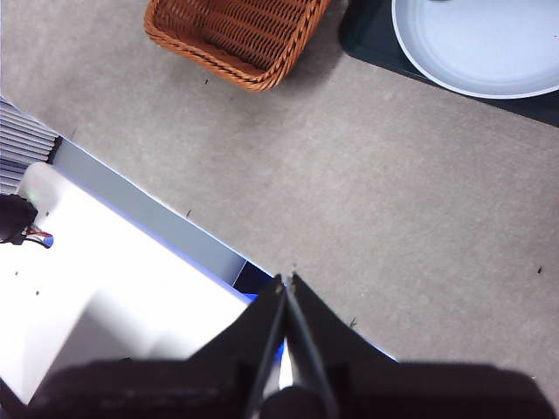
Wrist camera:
Please tell me the depth of the basket at pixel (236, 36) as seen from the camera. In inches, please. Number only.
Answer:
17.4
How far into the scene is the spot at (274, 311), counting from the camera? In inches, please. Number only.
Answer:
4.0
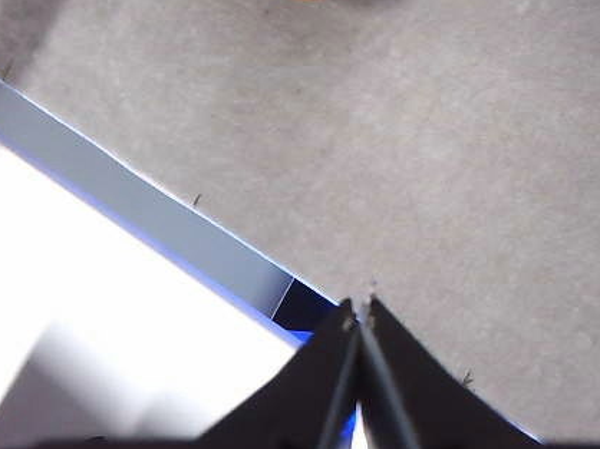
Please tell me the depth of the spot at (523, 86) as seen from the camera. In inches, please. Number only.
Answer:
14.3
How far into the scene is the spot at (487, 190), counting from the camera? In inches, please. Number only.
Answer:
14.5
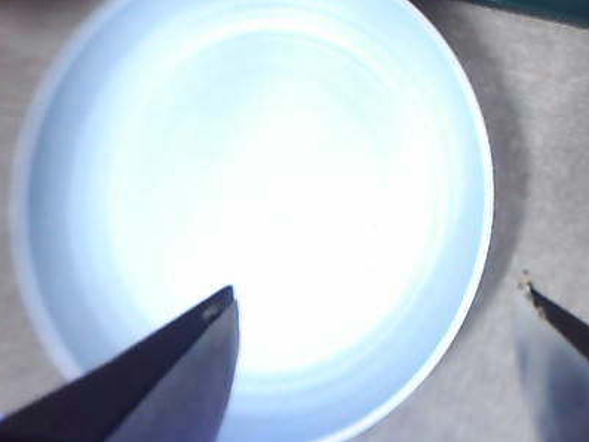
Please tell me the depth of the blue plate at pixel (254, 193) as seen from the camera. In inches, please. Number only.
Answer:
11.2
How far into the scene is the spot at (263, 338), counting from the camera? In inches, please. Number only.
Answer:
11.1
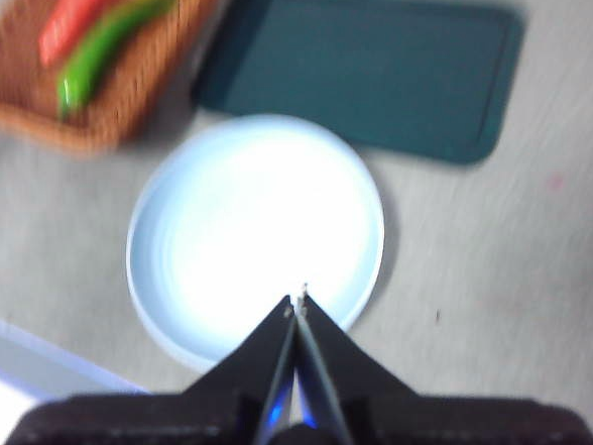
Please tell me the depth of the tray at pixel (369, 69) as seen from the camera. In inches, please. Number only.
Answer:
15.3
How far into the scene is the pepper at pixel (102, 48), counting from the camera? In inches, please. Number only.
Answer:
16.2
